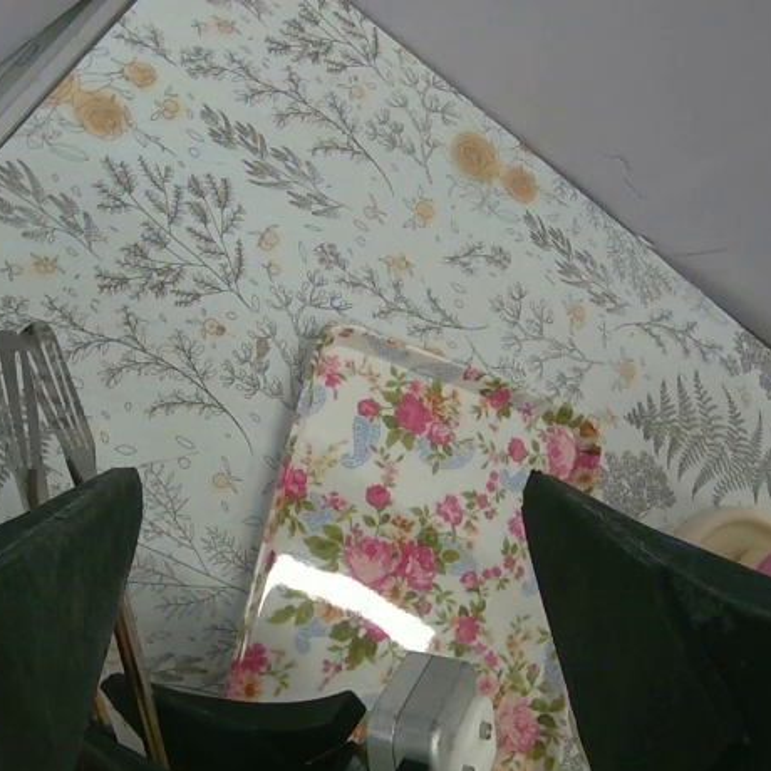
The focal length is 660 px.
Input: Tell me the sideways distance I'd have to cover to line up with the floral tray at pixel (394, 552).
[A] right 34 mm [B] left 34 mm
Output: [A] right 34 mm
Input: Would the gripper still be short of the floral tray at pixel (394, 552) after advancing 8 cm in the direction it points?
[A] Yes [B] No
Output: [A] Yes
